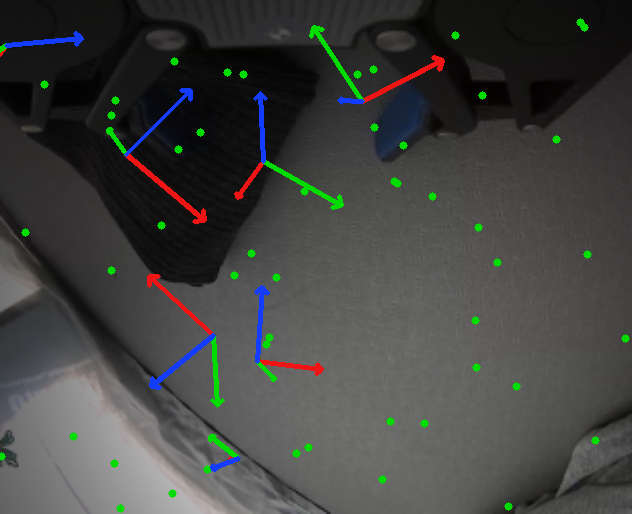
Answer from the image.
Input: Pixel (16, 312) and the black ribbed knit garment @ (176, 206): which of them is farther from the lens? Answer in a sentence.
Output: Of pixel (16, 312) and the black ribbed knit garment @ (176, 206), the one sitting further away is pixel (16, 312).
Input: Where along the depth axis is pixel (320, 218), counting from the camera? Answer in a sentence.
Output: From the look of it, pixel (320, 218) is 0.187 m from the camera.
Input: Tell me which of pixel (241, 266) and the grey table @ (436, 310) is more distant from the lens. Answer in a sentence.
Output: Between pixel (241, 266) and the grey table @ (436, 310), the greater distance from the camera belongs to pixel (241, 266).
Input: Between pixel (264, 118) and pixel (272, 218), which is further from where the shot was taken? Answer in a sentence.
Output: When pixel (272, 218) and pixel (264, 118) are compared by camera distance, the farther is pixel (272, 218).
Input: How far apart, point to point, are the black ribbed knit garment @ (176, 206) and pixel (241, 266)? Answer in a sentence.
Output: The segment joining the black ribbed knit garment @ (176, 206) and pixel (241, 266) has a length of 0.062 m.
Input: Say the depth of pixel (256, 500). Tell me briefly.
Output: The camera is separated from pixel (256, 500) by 0.303 m.
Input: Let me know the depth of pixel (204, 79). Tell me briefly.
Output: The camera sees pixel (204, 79) at a depth of 0.147 m.
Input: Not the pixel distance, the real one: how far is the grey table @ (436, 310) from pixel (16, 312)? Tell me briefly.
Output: From the grey table @ (436, 310) to pixel (16, 312) it is 0.354 m.
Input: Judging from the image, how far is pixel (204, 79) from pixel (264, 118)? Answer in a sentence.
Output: Pixel (264, 118) lies at a distance from pixel (204, 79) of about 0.031 m.
